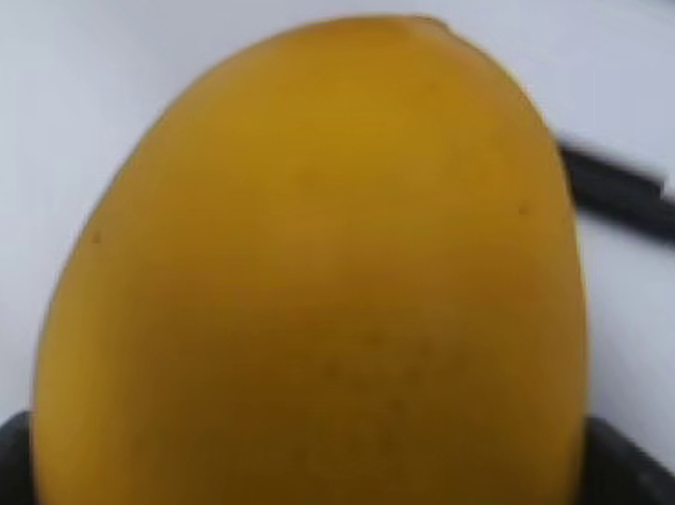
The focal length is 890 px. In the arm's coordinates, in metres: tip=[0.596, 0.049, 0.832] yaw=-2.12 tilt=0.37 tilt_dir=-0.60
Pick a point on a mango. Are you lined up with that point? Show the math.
Mango: pixel (312, 373)
Spot straight below the gripper: (302, 475)
Offset right in the image ≈ 0.000 m
Offset up in the image ≈ 0.020 m
Image right, in the arm's axes = (cos(yaw), sin(yaw)) = (cos(-2.12), sin(-2.12)) = (-0.522, -0.853)
Image up, in the arm's axes = (-sin(yaw), cos(yaw)) = (0.853, -0.522)
Move = offset right × image right + offset up × image up = 0.000 × (-0.522, -0.853) + 0.020 × (0.853, -0.522) = (0.017, -0.010) m
Target = tip + move = (0.596, 0.049) + (0.017, -0.010) = (0.613, 0.039) m
Distance to move = √(0.017² + (-0.010)²) = 0.01972 m
Lined up (within 0.02 m)? 0.01972 < 0.02, so yes
